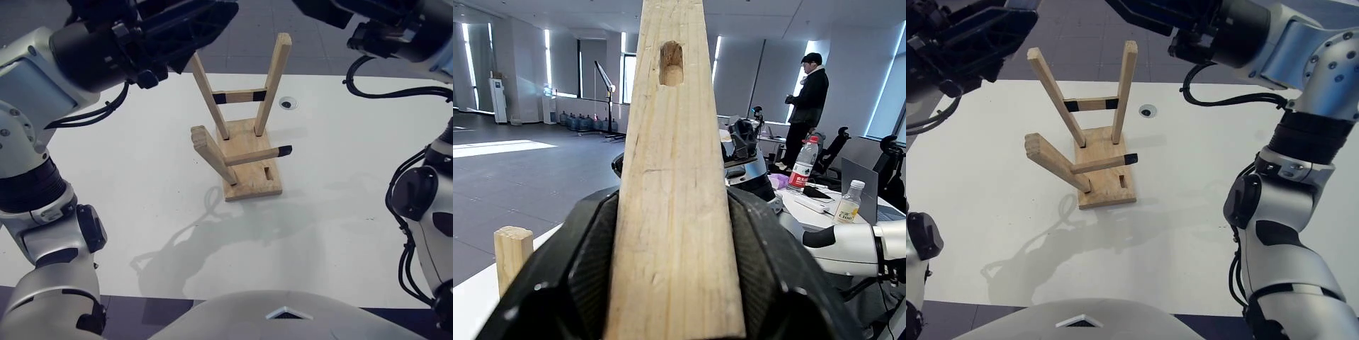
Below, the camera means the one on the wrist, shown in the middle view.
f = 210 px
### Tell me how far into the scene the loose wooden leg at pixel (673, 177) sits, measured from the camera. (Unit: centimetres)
The camera is 8.4 cm from the loose wooden leg at pixel (673, 177).

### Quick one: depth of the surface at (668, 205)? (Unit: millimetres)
Maybe 78 mm.

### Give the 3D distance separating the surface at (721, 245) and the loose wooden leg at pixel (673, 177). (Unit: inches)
That's roughly 1.2 in.

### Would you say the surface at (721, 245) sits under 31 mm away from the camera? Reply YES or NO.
NO.

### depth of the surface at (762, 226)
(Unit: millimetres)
Roughly 62 mm from the viewpoint.

